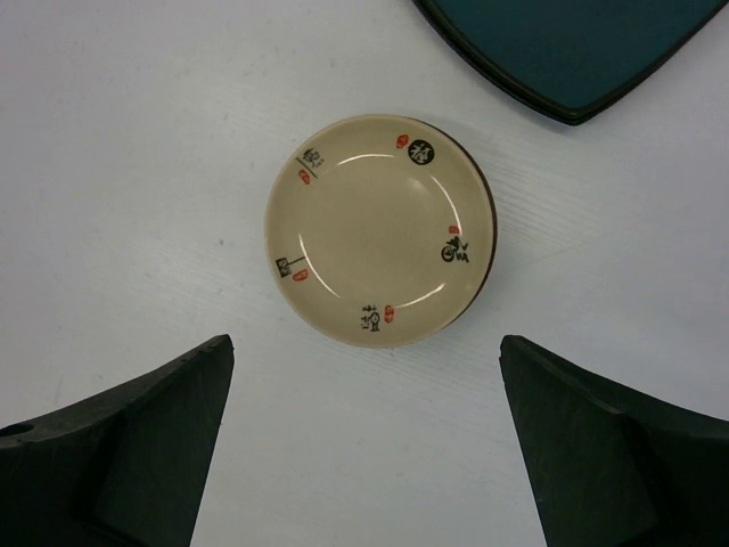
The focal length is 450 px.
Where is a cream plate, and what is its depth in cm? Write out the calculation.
Location: (381, 215)
Edges: (381, 115), (381, 347)
Span in the image = 347 − 115 = 232 px
Real span ≈ 14.9 cm
Depth = focal length × real span ÷ span in the image = 450 × 14.9 ÷ 232 = 28.9 cm
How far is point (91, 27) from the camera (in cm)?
34.7
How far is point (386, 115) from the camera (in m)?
0.281
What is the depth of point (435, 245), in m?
0.292
